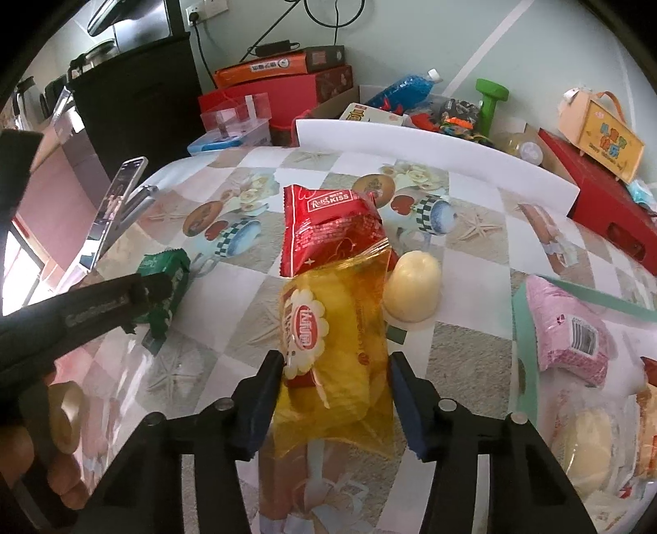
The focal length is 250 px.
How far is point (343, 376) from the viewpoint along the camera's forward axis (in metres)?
0.09

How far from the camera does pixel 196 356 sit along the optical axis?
0.15 metres

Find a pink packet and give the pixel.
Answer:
[566, 332]

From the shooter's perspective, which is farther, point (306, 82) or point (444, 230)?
point (306, 82)

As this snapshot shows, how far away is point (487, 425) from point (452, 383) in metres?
0.07

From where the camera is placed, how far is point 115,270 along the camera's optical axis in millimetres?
177

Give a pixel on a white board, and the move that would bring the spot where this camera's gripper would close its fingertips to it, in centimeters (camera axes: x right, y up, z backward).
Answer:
(430, 152), offset (11.9, 20.5, -13.2)

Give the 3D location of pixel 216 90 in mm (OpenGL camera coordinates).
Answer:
(-261, 448, -389)

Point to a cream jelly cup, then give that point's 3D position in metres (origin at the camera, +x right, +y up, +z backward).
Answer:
[412, 285], at (0.044, 0.002, -0.134)

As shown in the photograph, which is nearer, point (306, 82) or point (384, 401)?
point (384, 401)

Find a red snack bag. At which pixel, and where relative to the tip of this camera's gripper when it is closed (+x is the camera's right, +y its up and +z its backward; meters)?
(328, 226), offset (-0.003, 0.073, -0.012)

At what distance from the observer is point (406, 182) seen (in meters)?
0.23

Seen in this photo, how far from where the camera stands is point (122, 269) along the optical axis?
183mm

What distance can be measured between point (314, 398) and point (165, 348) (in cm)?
13.2

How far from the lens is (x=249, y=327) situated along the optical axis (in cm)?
16.0

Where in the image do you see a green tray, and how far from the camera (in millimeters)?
(521, 328), 133 millimeters

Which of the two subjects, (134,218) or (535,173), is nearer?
(535,173)

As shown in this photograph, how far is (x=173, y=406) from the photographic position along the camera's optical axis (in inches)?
5.11

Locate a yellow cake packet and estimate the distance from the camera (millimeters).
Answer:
[336,348], 97 millimeters

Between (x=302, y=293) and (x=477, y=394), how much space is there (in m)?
0.12

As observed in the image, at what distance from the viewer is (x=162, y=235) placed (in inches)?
8.56

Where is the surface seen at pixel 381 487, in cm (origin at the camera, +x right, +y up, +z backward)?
(2.6, -10.4, -10.2)

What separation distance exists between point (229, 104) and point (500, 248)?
0.54m
